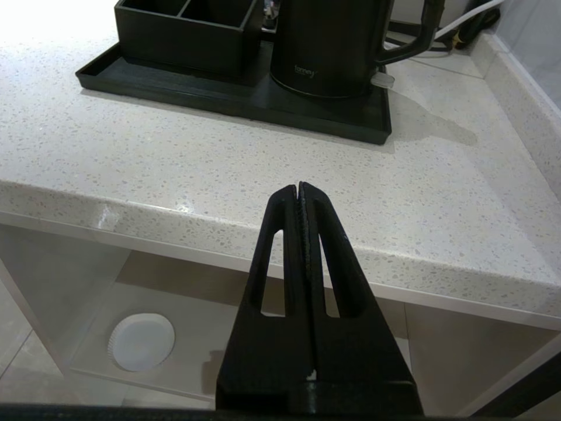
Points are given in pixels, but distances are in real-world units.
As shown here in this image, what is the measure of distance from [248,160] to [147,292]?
0.452m

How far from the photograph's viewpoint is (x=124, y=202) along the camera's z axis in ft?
0.956

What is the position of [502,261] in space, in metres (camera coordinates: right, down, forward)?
(0.181, 0.041, 0.307)

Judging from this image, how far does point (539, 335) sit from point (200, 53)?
0.478 meters

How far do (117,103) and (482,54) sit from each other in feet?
1.796

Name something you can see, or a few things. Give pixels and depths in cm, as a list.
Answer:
- black kettle [328, 44]: 41.7 cm

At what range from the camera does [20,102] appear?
0.374 m

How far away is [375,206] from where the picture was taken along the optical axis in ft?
1.096

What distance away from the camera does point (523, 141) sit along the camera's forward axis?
452 millimetres

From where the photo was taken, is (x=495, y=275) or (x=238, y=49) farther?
(x=238, y=49)

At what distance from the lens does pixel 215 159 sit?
0.349 m

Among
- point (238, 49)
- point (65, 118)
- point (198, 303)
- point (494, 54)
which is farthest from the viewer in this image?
point (198, 303)

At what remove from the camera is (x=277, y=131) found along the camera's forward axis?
1.313ft

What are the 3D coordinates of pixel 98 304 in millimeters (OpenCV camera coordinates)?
(-324, 169, 655)

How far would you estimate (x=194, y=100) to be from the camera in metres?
0.403

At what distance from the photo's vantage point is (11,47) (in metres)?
0.470

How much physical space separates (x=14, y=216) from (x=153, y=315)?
388 mm

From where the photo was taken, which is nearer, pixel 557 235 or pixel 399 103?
pixel 557 235
